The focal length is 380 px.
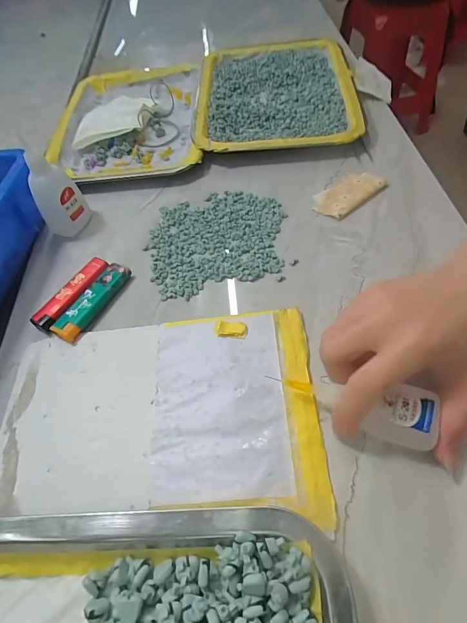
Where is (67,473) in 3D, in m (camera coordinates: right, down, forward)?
(-0.106, 0.103, 0.240)

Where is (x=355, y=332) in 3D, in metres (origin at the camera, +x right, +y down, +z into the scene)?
(0.074, 0.013, 0.227)

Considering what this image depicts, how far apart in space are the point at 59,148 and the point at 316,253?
0.343 metres

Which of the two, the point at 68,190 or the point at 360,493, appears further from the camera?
the point at 68,190

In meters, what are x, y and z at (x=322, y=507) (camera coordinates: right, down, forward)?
(0.050, 0.111, 0.212)

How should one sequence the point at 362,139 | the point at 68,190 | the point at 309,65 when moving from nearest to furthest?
the point at 68,190, the point at 362,139, the point at 309,65

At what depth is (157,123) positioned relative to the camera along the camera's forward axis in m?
0.487

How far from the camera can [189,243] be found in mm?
351

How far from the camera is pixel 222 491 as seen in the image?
22.1 cm

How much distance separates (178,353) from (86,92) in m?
0.468

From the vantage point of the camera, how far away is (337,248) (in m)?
0.330

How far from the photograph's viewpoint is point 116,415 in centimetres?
25.9

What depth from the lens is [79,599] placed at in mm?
201

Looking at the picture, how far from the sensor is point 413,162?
1.302ft

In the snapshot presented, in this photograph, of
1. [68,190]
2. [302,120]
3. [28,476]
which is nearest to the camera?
[28,476]

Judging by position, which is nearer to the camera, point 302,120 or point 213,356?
point 213,356

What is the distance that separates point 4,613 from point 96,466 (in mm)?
82

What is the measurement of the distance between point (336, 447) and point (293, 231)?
19.7 cm

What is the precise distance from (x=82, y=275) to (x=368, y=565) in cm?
29.5

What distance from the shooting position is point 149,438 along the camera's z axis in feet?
0.802

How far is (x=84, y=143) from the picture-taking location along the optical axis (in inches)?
18.20

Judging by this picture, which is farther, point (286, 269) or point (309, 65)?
point (309, 65)
